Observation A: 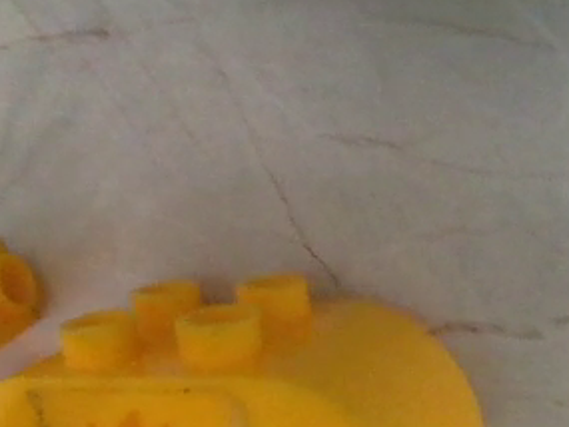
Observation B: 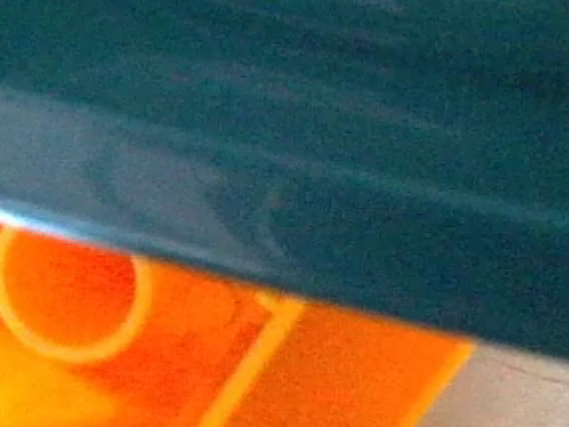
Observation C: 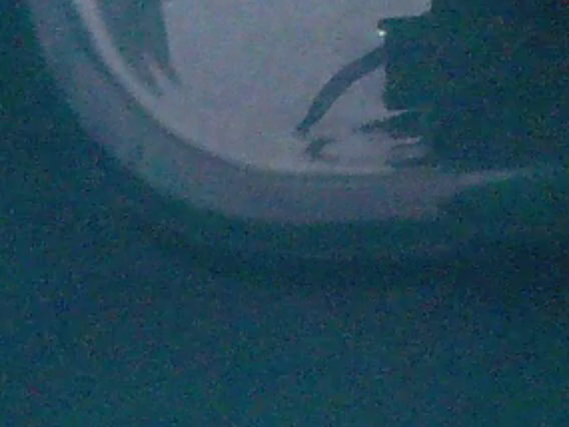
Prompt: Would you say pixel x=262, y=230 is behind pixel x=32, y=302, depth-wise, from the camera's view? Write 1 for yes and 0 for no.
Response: 1

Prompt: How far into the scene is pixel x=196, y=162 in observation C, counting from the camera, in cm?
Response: 10.2cm

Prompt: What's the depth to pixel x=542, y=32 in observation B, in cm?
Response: 8.5cm

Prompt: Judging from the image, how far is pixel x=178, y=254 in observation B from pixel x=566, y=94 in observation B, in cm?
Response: 6.4cm

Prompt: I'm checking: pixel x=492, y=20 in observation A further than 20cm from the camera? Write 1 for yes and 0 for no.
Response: 0

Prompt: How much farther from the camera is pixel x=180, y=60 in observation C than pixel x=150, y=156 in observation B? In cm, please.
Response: 7.3cm

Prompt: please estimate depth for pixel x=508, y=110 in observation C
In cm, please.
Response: 9.3cm

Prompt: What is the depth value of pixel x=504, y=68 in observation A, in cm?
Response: 10.2cm

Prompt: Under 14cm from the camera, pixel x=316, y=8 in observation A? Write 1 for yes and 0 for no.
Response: 1

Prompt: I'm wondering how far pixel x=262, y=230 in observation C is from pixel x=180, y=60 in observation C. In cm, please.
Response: 2.5cm

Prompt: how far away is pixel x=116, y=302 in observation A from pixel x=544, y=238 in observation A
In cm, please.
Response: 6.3cm

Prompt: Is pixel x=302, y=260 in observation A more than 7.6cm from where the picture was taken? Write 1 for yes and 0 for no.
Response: 1

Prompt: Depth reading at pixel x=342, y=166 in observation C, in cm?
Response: 9.9cm

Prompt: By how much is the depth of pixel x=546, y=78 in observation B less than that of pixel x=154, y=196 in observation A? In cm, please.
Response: 3.2cm

